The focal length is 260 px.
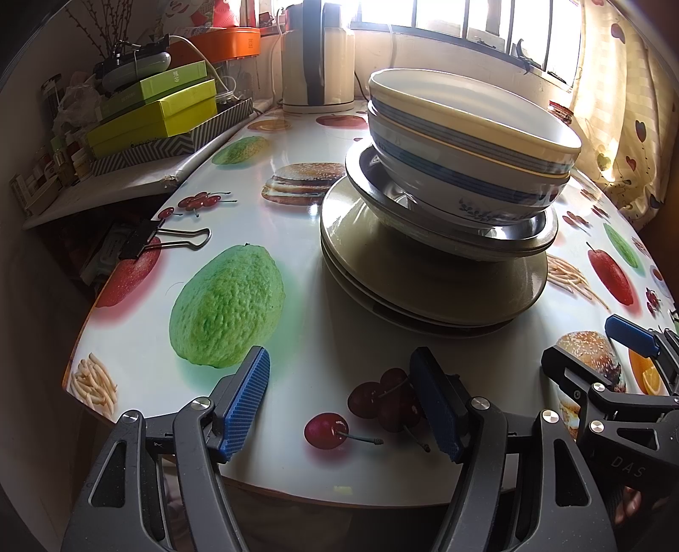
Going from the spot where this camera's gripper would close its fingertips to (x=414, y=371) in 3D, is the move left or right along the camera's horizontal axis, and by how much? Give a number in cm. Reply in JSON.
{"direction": "right", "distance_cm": 3.5}

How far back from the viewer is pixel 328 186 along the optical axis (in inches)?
8.77

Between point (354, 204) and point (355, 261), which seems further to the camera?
point (354, 204)

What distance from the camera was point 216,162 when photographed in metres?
0.269

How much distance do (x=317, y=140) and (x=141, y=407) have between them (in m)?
0.330

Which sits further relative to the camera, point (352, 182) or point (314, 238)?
point (314, 238)

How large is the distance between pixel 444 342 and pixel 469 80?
16.6cm

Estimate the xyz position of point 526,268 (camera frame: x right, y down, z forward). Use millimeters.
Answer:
(109, -10, 121)

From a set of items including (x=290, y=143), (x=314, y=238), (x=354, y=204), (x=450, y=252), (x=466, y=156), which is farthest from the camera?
(x=290, y=143)

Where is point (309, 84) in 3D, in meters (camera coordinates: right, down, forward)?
(-0.049, -0.346, 0.351)

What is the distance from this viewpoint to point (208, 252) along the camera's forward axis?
0.172 m

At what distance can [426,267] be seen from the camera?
122 mm

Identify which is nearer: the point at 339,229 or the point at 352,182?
the point at 352,182

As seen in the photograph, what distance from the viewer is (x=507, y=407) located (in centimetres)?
10.2

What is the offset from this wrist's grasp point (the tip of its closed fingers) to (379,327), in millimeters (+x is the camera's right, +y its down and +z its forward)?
(23, -12, 4)

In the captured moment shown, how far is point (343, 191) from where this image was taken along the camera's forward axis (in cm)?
16.2

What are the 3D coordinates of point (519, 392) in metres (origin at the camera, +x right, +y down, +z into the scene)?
(0.098, 0.058, 0.106)

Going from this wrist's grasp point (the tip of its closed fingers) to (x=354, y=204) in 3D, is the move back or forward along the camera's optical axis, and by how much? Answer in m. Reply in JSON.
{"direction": "forward", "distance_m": 0.024}

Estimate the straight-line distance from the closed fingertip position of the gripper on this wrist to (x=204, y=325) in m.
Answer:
0.077

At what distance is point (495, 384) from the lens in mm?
111

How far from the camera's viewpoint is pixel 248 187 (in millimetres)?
226

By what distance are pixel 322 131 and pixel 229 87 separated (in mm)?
327

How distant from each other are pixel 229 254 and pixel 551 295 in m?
0.239

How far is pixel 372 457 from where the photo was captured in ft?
0.307

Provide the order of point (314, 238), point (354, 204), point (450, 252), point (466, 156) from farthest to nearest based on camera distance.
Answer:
1. point (314, 238)
2. point (354, 204)
3. point (450, 252)
4. point (466, 156)

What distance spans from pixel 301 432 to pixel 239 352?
0.171 ft

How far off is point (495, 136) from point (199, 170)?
307 millimetres
